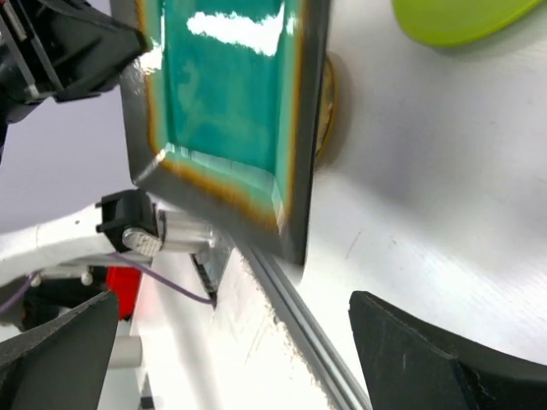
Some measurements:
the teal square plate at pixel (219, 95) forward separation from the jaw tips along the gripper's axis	141 mm
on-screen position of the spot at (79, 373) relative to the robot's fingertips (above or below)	Below
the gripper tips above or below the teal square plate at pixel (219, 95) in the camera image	Below
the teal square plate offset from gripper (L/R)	Left 7 mm
